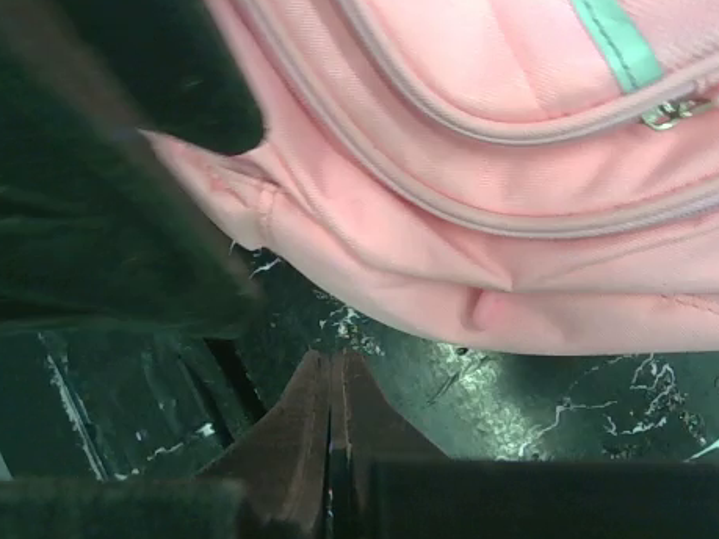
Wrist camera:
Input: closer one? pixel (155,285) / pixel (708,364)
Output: pixel (155,285)
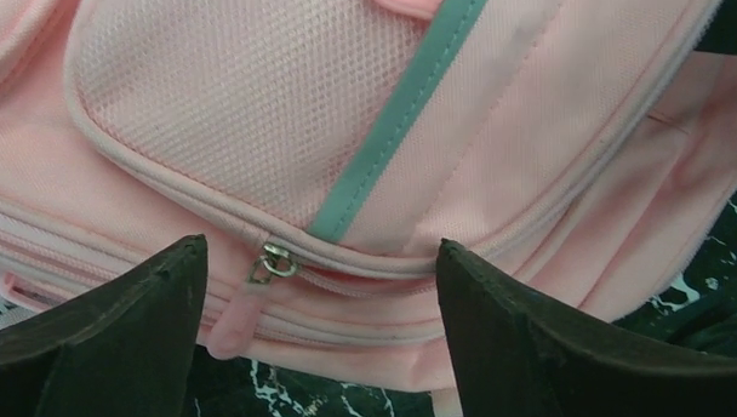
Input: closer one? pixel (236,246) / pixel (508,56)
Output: pixel (508,56)
